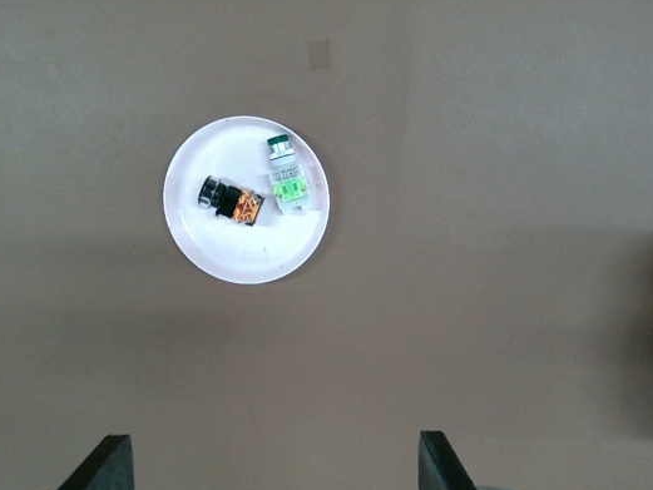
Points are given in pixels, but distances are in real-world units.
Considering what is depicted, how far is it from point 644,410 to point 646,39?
0.42 metres

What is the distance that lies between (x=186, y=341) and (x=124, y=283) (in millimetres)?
101

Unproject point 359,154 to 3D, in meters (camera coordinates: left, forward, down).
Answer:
(-0.035, 0.541, -0.099)

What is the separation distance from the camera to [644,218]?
1.792 ft

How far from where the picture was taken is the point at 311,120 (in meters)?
0.54

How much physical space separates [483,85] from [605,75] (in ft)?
0.42

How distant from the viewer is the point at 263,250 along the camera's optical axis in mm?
560

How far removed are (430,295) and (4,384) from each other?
0.55 meters

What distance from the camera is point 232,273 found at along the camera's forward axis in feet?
1.83

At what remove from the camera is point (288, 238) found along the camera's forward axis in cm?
55.6

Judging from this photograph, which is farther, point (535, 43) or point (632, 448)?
point (632, 448)

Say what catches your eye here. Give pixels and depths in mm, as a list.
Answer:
- switch [231,202]: 524 mm
- plate [243,255]: 561 mm

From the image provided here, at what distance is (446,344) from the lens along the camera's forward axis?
0.57 m

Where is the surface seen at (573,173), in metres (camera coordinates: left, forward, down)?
(-0.269, 0.540, -0.078)

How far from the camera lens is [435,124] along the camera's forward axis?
534 mm

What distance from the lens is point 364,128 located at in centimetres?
53.7

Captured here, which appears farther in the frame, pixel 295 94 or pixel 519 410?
pixel 519 410
